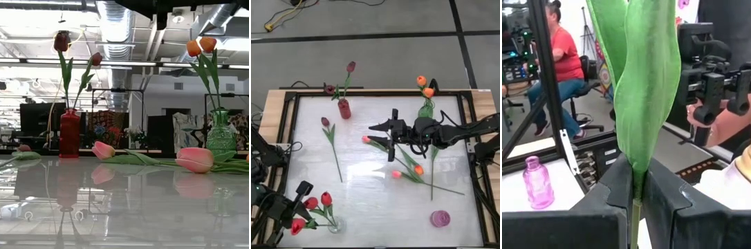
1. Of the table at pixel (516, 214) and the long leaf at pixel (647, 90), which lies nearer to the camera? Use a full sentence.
Of the long leaf at pixel (647, 90) and the table at pixel (516, 214), the one nearer the lens is the table.
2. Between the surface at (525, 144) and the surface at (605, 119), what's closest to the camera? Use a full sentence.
Comparing the surface at (525, 144) with the surface at (605, 119), the nearer to the camera is the surface at (525, 144).
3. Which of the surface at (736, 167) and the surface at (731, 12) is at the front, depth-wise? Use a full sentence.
Between the surface at (736, 167) and the surface at (731, 12), the one that comes first in depth is the surface at (736, 167).
